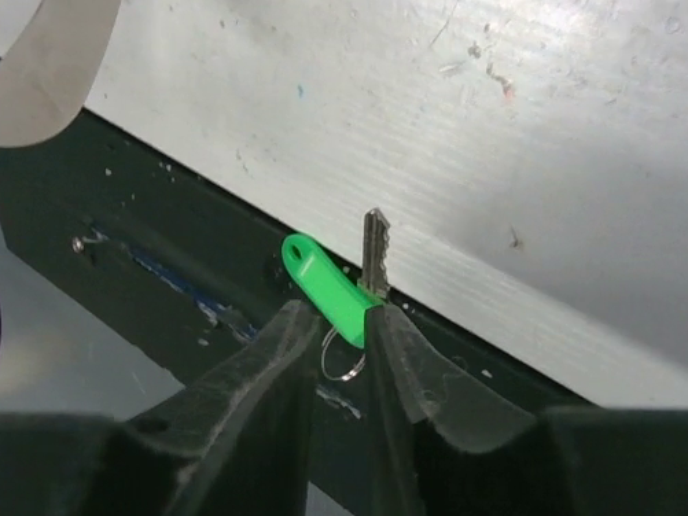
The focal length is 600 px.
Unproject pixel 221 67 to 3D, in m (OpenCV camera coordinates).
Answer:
(-0.040, -0.063, 0.194)

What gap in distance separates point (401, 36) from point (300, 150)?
0.055m

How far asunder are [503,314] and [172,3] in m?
0.145

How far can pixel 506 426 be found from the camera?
0.073m

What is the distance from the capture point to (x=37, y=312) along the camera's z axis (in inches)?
15.85

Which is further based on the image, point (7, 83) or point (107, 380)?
point (107, 380)

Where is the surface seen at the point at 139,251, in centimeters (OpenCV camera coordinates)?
(-9.6, -0.3, 28.2)

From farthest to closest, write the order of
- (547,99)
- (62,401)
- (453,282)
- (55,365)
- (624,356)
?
(62,401), (55,365), (453,282), (624,356), (547,99)

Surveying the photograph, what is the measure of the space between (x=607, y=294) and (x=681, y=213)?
0.096 feet

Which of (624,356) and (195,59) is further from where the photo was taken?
(195,59)

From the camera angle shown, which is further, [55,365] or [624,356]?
[55,365]

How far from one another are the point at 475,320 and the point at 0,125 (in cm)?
14.0

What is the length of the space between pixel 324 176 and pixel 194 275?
100mm

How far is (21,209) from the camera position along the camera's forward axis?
0.336 meters

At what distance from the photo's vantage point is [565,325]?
16.4cm

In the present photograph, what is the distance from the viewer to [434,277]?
18.4cm

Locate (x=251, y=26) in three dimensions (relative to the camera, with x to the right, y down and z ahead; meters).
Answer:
(-0.028, -0.070, 0.178)

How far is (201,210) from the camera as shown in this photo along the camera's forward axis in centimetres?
23.9

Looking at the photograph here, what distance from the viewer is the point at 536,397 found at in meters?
0.184

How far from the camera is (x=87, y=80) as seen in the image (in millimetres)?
160

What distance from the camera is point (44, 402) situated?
0.498 meters

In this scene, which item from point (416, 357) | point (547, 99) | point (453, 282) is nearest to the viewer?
point (416, 357)

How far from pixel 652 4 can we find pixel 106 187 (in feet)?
0.765
